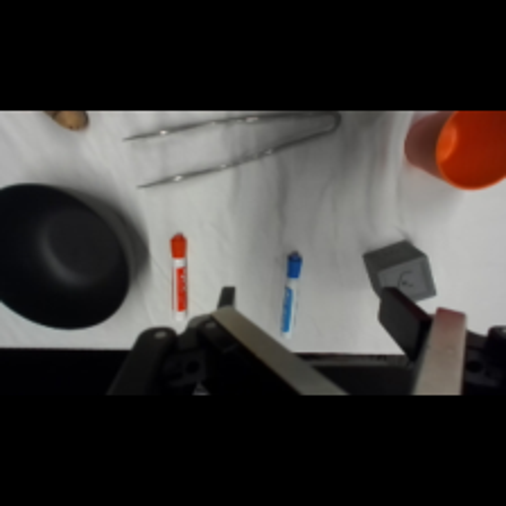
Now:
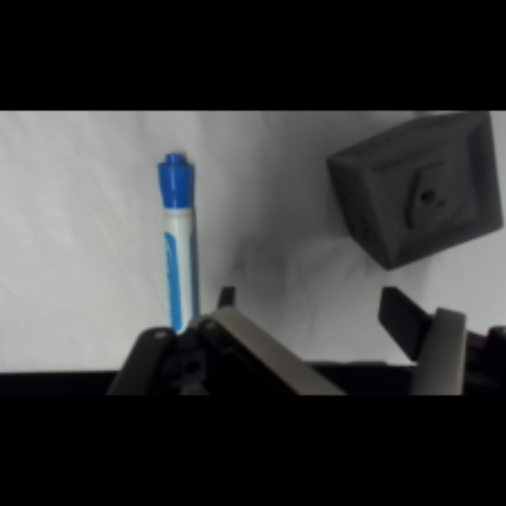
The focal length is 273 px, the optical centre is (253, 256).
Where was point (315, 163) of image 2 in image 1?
[353, 258]
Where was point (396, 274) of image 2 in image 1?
hidden
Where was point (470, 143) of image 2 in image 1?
[415, 265]
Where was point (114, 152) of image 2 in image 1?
[265, 253]
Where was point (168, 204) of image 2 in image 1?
[288, 276]
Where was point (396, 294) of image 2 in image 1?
on the gripper
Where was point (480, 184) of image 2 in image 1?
[420, 278]
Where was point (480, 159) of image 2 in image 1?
[419, 270]
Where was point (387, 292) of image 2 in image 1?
on the gripper
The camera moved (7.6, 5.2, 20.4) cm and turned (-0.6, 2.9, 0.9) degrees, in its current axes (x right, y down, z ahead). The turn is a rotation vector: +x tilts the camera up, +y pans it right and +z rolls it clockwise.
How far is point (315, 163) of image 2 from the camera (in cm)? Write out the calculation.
In image 1: (353, 258)
Lens distortion: small
With the camera's turn undone = (353, 258) rotated by (0.6, -2.9, -0.9) degrees = (338, 254)
Shift in y = 254 - 163 = 91 px
Pixels from centre = 254 - 256 = -2 px
Depth = (focal length × move down - pixels from centre × move ahead) / shift = (273 × 5.2 - (-2) × 20.4) / 91 = (1419.6 - (-40.8)) / 91 = 1460.4 / 91 = 16.0 cm
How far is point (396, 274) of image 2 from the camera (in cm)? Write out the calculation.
In image 1: hidden, so can't triangulate
Estimated depth ≈ 19.2 cm
